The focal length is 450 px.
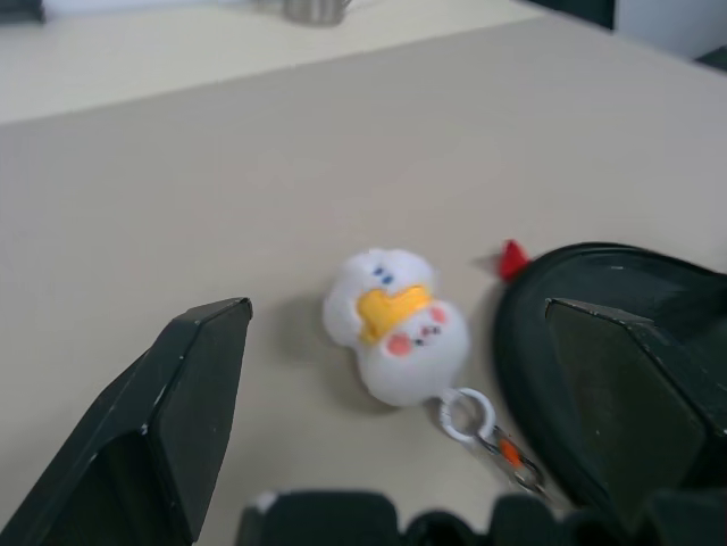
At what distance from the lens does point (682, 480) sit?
0.208 ft

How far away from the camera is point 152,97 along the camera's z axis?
1.204 feet

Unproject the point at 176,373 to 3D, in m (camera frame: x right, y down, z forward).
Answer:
(-0.028, 0.014, 0.067)

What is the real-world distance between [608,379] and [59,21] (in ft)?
1.988

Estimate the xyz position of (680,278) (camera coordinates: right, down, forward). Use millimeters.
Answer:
(183, 0, 256)

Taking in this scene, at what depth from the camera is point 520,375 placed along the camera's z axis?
0.655 feet

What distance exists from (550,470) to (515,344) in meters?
0.056

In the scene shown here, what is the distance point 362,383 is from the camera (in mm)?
203

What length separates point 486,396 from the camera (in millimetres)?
203

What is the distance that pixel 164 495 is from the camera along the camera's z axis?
6.4 centimetres

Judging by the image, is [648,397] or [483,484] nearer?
[648,397]

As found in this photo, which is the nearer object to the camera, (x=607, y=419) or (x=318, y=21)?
(x=607, y=419)

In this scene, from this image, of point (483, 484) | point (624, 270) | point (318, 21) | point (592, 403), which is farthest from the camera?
point (318, 21)

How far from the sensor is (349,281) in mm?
197

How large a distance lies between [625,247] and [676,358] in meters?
0.223

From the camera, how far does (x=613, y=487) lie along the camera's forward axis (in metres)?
0.077

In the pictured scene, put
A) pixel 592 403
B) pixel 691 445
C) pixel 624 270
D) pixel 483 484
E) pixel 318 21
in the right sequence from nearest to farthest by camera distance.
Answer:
pixel 691 445
pixel 592 403
pixel 483 484
pixel 624 270
pixel 318 21

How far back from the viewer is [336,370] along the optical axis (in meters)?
0.206

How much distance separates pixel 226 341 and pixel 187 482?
28mm

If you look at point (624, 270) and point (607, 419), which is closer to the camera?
point (607, 419)

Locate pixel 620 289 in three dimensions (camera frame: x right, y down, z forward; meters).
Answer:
(0.143, 0.006, 0.248)
